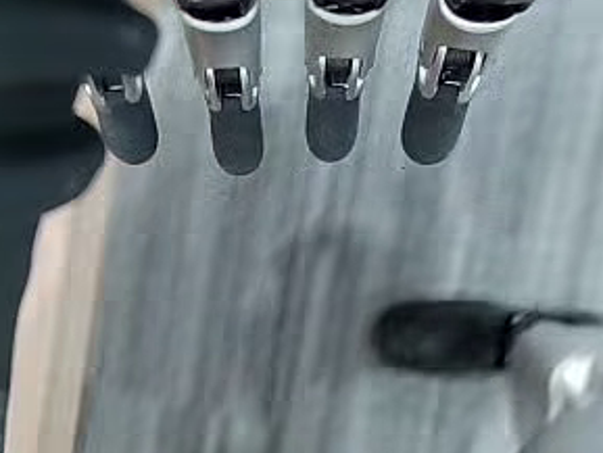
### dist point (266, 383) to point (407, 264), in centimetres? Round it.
Approximately 17 cm.

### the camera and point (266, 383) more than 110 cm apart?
No

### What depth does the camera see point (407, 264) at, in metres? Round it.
Approximately 0.60 m.

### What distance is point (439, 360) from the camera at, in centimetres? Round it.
Approximately 58 cm.

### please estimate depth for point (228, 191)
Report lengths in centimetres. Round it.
Estimated at 63 cm.

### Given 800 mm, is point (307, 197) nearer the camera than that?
Yes

